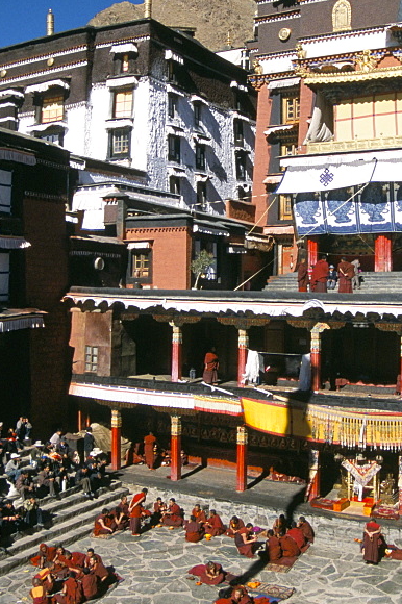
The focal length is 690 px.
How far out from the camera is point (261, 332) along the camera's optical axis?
28.1m

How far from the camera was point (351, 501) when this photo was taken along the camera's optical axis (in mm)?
22599

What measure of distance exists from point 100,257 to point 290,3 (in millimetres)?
20101

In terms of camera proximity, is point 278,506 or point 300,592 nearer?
point 300,592

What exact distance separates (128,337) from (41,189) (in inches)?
270

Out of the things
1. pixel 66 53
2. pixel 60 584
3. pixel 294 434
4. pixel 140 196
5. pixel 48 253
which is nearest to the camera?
pixel 60 584

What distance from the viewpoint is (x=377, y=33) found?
32.4 meters

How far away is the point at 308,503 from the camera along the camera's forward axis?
2289 centimetres

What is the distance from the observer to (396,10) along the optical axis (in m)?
32.2

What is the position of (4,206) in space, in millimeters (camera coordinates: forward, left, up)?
(25339, 7216, 3523)

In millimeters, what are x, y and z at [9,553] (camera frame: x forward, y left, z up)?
(19223, 5190, -6822)

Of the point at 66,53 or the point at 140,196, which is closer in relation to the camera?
the point at 140,196

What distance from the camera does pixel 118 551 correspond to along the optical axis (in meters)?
20.5

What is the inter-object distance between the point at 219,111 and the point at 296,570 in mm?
32893

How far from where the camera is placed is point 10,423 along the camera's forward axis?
2604 centimetres

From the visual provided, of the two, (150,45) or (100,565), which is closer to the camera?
(100,565)

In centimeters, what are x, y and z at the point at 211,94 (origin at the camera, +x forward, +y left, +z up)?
(4464, -72, 1373)

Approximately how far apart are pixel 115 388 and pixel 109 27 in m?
24.5

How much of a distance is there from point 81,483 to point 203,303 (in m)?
7.42

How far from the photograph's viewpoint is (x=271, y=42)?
38037mm

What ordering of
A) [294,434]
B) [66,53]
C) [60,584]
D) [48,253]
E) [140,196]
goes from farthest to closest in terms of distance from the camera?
[66,53], [140,196], [48,253], [294,434], [60,584]

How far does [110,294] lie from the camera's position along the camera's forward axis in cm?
2679

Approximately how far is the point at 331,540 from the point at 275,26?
93.0 feet
